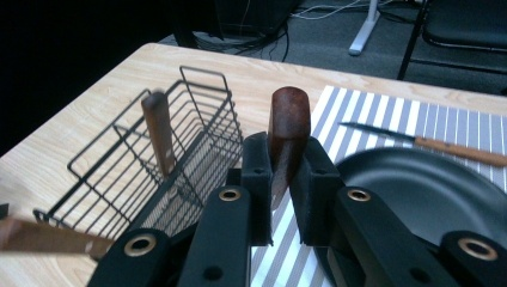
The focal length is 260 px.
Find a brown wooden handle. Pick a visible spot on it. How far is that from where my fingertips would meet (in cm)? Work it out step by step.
Where the fingertips would meet: at (273, 158), depth ≈ 11.2 cm
Brown wooden handle: at (153, 103), depth ≈ 16.0 cm
Forward = object depth − fingertip depth = 16.0 − 11.2 = 4.8 cm
Right of the fingertips ≈ -7.0 cm
Down from the fingertips ≈ -3.1 cm
Distance = √(forward² + right² + down²) = √(4.8² + (-7.0)² + (-3.1)²) = 9.0 cm
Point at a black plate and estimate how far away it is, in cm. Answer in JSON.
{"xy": [439, 195], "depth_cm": 30.0}
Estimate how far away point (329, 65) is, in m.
1.505
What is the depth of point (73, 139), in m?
0.485
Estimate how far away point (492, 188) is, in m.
0.279
